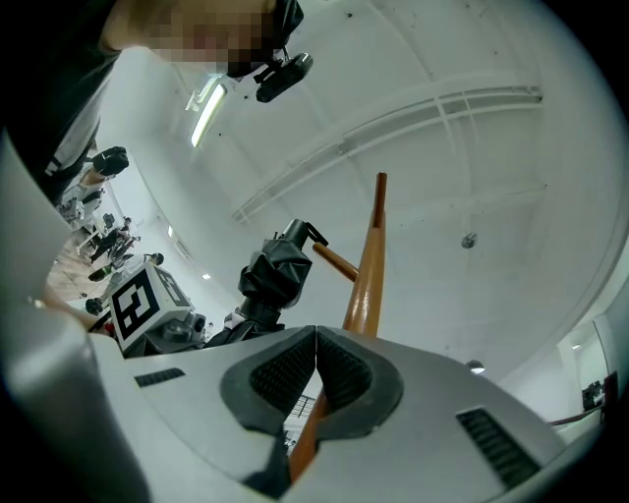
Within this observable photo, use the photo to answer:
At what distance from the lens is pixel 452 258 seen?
1966 millimetres

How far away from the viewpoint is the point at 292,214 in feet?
9.294

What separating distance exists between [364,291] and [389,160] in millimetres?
2122

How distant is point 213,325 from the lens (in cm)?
491.6

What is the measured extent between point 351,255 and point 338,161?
1743mm

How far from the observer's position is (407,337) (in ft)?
11.589

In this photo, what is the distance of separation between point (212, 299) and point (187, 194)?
13.022 ft

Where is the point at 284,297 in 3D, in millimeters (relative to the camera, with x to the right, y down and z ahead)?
(-35, 51, 157)

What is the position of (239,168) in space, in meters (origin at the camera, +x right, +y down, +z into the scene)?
(-1.470, -1.580, 2.447)

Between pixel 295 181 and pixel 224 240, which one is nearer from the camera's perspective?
pixel 295 181

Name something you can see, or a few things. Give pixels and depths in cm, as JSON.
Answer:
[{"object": "umbrella", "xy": [273, 278], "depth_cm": 15.3}, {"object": "pole", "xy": [372, 266], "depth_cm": 16.1}]

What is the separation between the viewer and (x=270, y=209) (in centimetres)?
293.9

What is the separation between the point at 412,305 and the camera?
2.906 meters

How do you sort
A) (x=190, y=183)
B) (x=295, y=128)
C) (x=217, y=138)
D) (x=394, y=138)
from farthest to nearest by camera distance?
(x=190, y=183)
(x=217, y=138)
(x=295, y=128)
(x=394, y=138)

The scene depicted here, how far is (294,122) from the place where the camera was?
5.421 feet

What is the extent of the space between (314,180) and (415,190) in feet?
4.856

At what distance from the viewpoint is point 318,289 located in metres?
3.787

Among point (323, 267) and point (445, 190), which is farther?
point (323, 267)
